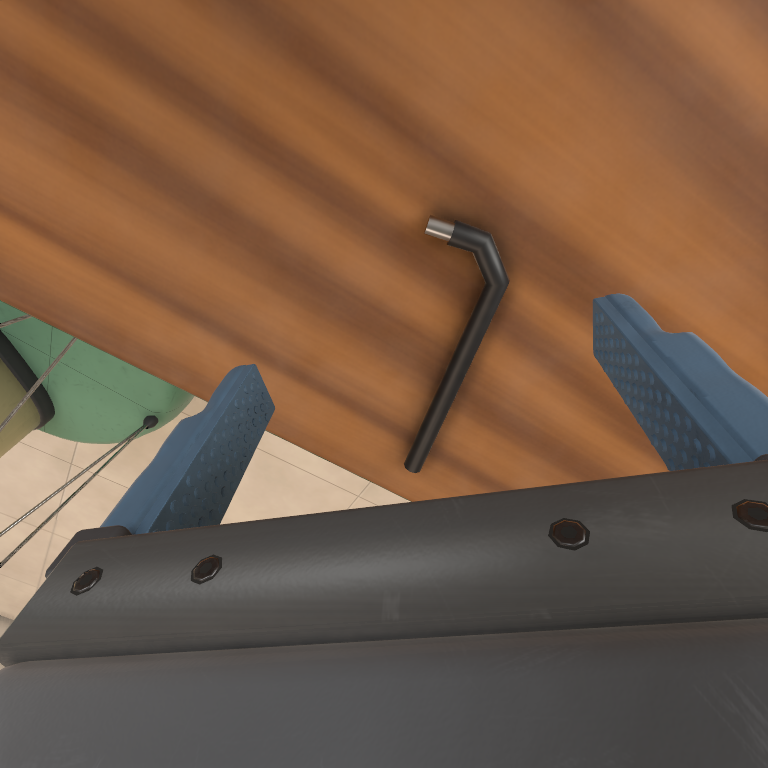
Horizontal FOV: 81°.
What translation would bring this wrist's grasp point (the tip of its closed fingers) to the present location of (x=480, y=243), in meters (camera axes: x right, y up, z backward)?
(0.033, 0.056, -0.055)

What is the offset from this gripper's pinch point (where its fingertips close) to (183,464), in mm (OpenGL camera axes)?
(-62, -29, 37)

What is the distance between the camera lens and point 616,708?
0.040 m

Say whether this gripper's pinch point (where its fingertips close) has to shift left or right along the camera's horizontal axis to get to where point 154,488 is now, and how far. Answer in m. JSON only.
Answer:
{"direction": "left", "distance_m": 0.066}

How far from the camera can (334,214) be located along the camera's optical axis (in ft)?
0.709

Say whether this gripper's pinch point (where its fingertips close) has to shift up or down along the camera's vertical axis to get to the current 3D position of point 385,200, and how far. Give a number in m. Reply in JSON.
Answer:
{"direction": "up", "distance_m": 0.077}

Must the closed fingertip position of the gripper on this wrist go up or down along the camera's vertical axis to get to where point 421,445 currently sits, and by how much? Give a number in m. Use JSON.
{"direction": "down", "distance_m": 0.046}

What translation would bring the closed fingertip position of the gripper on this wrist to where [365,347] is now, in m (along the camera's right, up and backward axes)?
(-0.022, 0.012, -0.102)

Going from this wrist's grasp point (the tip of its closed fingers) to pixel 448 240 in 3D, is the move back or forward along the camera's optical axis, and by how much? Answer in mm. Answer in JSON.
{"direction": "forward", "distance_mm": 57}

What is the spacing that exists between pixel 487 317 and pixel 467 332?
0.043 feet

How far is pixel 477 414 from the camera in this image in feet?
0.894

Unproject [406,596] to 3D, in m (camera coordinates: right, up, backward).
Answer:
(0.003, -0.026, -0.054)

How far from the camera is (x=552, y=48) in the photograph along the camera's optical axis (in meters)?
0.176

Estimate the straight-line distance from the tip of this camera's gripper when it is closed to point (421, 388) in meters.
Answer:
0.115

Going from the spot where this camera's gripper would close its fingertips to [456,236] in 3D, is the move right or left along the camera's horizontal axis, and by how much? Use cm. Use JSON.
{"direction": "right", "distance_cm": 2.2}

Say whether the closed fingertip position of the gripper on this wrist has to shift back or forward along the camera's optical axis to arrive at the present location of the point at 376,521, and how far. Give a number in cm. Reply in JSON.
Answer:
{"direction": "back", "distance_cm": 8.7}

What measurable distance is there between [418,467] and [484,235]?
145 millimetres

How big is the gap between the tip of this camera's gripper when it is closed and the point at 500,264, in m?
0.089

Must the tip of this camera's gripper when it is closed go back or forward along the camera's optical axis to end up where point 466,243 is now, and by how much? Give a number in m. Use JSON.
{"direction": "forward", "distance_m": 0.055}
